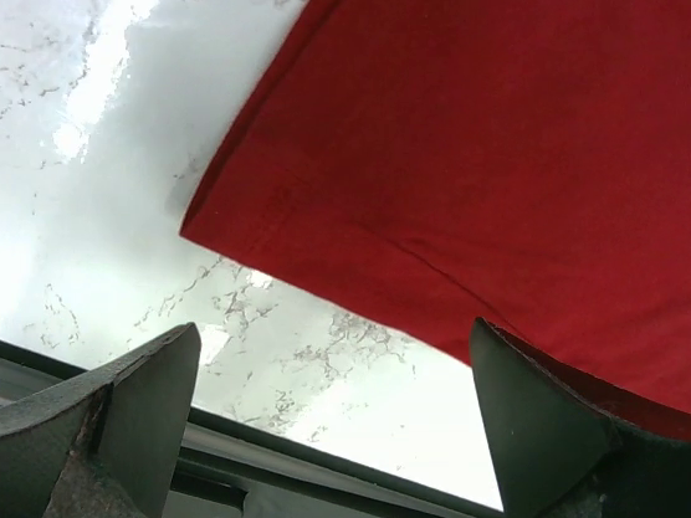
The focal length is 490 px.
<question>Camera distance of the spot at x=498, y=155? Roughly is fine.</question>
<answer>16 centimeters</answer>
<question>The spot at x=671, y=276 — depth? Roughly is fine.</question>
<answer>20 centimeters</answer>
<question>Which lies at a shorter distance from the camera: the spot at x=122, y=170 or the spot at x=162, y=440?</question>
<answer>the spot at x=162, y=440</answer>
<question>Give me the depth of the spot at x=269, y=13. Roughly is fine.</question>
<answer>13 centimeters</answer>
<question>please estimate depth for the spot at x=450, y=188
Roughly is fine.</question>
<answer>17 centimeters</answer>
<question>I'd like to know the distance between the spot at x=162, y=440 and the spot at x=671, y=276. Roughly is fine.</question>
<answer>20 centimeters</answer>
<question>Please estimate how far the spot at x=689, y=9 lies from the spot at x=122, y=170. Roughly is fine.</question>
<answer>18 centimeters</answer>
